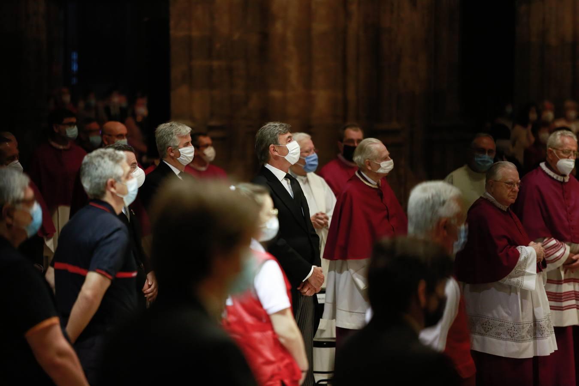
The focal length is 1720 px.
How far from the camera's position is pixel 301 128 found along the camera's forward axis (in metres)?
19.2

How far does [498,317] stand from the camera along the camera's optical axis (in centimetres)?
1162

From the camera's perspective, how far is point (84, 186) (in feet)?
25.9

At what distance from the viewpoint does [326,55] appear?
757 inches

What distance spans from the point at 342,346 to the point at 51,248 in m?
9.95

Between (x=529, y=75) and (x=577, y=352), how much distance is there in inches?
589

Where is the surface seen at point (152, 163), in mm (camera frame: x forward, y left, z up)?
(14656, 1165, 250)

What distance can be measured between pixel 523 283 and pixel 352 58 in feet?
27.8

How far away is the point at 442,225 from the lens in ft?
25.8

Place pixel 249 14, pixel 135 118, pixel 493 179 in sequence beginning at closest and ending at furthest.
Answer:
pixel 493 179 < pixel 249 14 < pixel 135 118

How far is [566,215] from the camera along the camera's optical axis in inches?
516

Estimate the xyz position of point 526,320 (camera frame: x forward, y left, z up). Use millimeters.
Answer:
(11594, -1593, -855)

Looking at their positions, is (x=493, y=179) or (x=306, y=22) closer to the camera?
(x=493, y=179)

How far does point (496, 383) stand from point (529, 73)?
666 inches

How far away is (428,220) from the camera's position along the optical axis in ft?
25.8

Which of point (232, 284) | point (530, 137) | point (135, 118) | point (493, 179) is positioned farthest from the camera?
point (135, 118)

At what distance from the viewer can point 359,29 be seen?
1962 cm

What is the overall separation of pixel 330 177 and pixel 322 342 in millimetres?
3208

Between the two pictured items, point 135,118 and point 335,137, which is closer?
point 335,137

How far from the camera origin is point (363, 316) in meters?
12.3

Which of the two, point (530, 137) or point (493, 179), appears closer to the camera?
point (493, 179)

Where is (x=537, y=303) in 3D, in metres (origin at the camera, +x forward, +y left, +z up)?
(11.73, -1.69, -0.75)

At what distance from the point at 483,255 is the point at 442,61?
1070 centimetres
